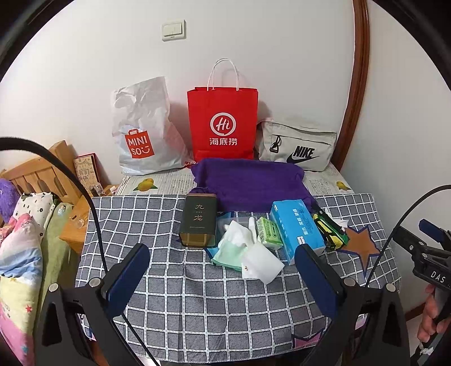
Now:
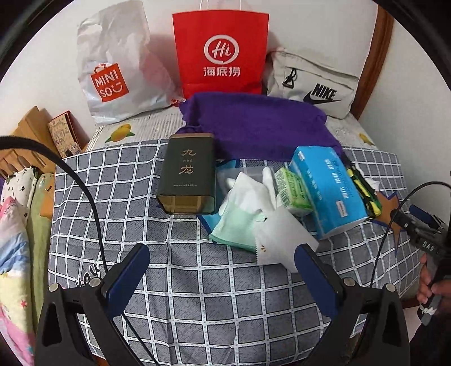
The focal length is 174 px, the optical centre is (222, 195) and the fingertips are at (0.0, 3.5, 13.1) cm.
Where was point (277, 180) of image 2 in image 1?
[258, 225]
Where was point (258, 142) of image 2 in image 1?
[248, 199]
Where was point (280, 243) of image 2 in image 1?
[257, 265]
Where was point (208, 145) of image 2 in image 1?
[212, 202]
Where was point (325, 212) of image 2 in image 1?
[290, 245]
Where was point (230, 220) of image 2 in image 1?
[225, 250]
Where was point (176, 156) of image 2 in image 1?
[191, 208]
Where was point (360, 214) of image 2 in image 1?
[319, 245]
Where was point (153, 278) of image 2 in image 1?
[172, 285]
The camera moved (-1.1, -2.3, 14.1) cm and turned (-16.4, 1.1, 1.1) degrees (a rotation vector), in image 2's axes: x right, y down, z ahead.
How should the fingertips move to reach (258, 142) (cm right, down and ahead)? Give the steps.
Match in image 1: (248, 199)
Lens distortion: too large to triangulate
Depth by eye ≈ 29.8 cm
Right of the camera ≈ 6.4 cm
Down from the camera ≈ -9.5 cm
Offset = (right, down, depth) − fingertips = (6.4, -9.5, 29.8) − (0.0, 3.5, 13.1) = (6.4, -13.0, 16.7) cm
Between the fingers? no
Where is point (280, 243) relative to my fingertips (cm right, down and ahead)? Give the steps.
Match in image 1: (257, 265)
Lens distortion: too large to triangulate
Depth by eye ≈ 20.3 cm
Right of the camera ≈ 7.2 cm
Down from the camera ≈ 6.0 cm
Offset = (right, down, depth) − fingertips = (7.2, 6.0, 20.3) − (0.0, 3.5, 13.1) = (7.2, 2.5, 7.2) cm
Between the fingers? no
